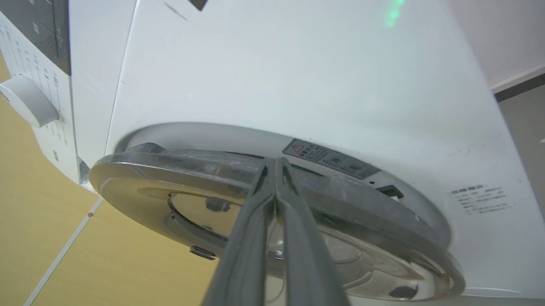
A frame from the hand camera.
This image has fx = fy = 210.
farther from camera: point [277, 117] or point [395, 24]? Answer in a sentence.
I think point [277, 117].
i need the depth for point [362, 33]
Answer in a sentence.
It's about 0.088 m away.
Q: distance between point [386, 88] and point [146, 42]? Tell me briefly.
Straight line: 0.135 m.
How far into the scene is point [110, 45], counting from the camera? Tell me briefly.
Roughly 0.129 m.
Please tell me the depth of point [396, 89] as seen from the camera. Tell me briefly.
Approximately 0.104 m.
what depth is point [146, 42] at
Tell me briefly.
Somewhere near 0.119 m.
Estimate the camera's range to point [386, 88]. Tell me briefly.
0.105 m.
